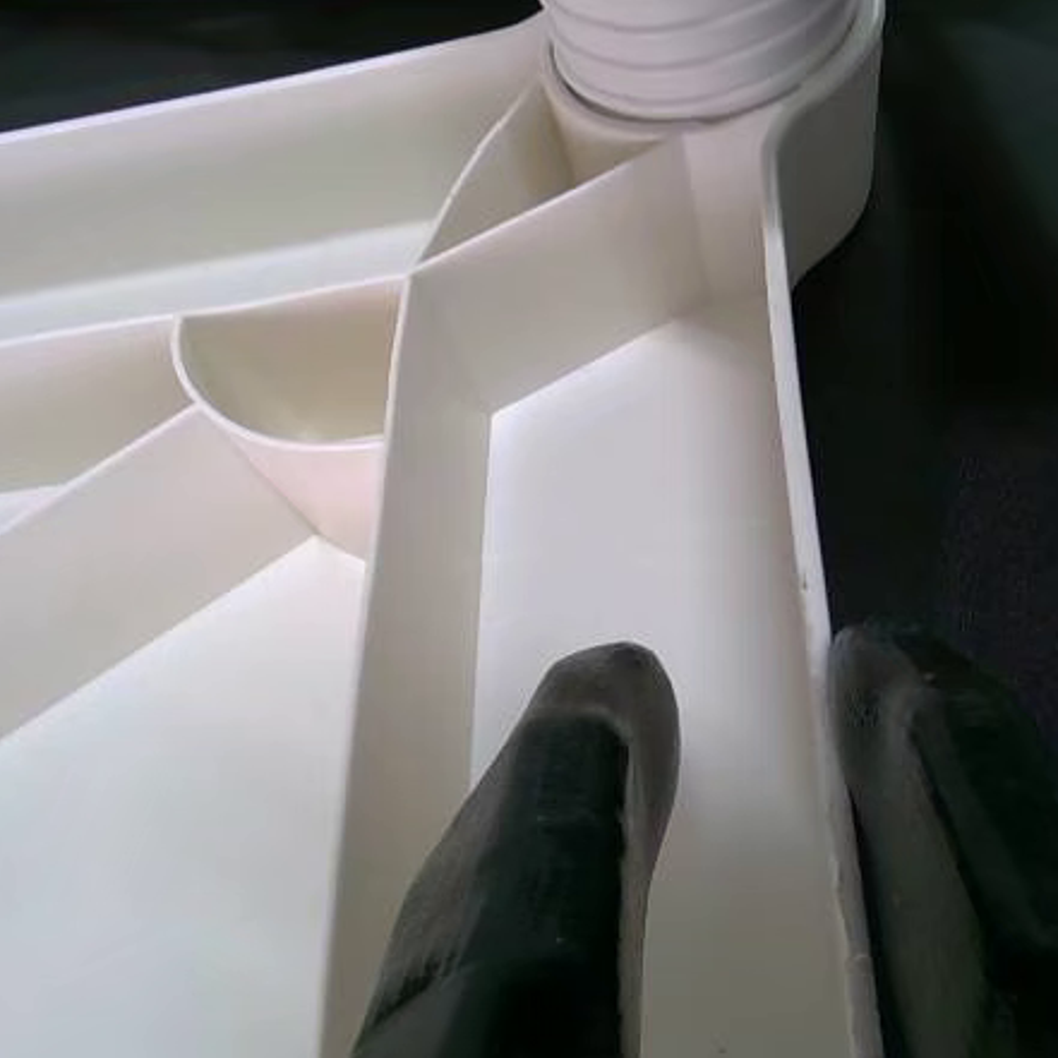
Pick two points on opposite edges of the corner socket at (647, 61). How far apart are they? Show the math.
True size ≈ 4.3 cm
Edge pixels: (552, 61), (821, 61)
Apparent size = 821 - 552 = 269 px
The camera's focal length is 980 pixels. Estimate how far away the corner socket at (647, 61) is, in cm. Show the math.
Depth = focal length · true size / apparent size = 980 · 4.3 / 269 = 15.7 cm
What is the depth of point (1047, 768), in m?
0.07
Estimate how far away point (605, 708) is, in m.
0.08
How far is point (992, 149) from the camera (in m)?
0.18
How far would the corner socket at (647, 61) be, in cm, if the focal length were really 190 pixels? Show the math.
Depth = focal length · true size / apparent size = 190 · 4.3 / 269 = 3.0 cm
